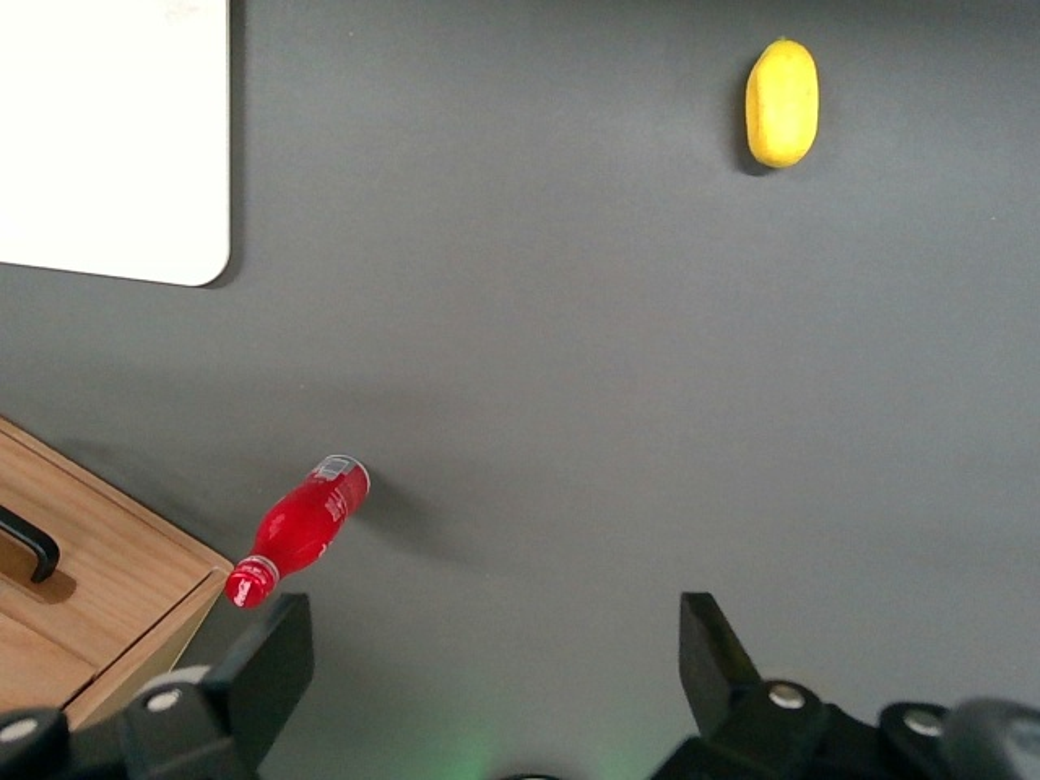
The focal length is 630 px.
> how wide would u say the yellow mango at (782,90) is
Around 4.9 centimetres, I'd say.
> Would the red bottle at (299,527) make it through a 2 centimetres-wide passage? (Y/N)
N
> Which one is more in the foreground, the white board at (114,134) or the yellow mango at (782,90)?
The yellow mango sits closer.
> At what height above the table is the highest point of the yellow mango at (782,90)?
It reaches 4.6 centimetres.
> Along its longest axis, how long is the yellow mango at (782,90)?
That's around 8.6 centimetres.
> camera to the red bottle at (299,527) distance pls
It's roughly 45.6 centimetres from the lens.
